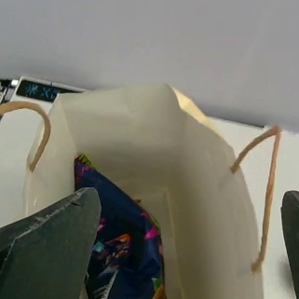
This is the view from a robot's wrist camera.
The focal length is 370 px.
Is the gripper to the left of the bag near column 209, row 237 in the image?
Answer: yep
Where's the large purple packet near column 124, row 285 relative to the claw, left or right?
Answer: left
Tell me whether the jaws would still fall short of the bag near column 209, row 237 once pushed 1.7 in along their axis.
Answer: yep
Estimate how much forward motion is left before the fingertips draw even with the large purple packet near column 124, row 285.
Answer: 0.025 m
